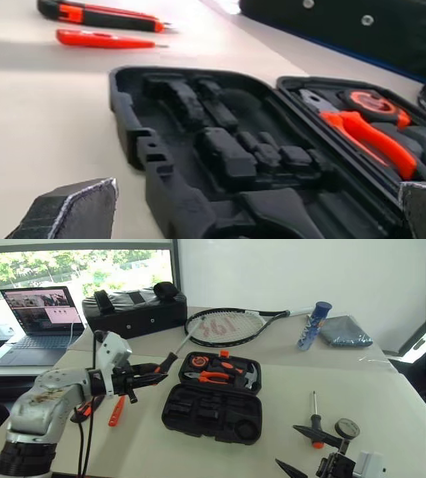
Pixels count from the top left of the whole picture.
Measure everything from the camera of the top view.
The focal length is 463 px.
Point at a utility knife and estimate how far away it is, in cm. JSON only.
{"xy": [100, 13], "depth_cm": 49.3}
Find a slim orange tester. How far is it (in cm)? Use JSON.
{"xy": [107, 40], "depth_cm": 45.1}
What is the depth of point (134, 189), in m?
0.27
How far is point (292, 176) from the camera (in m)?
0.29
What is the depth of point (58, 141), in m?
0.29
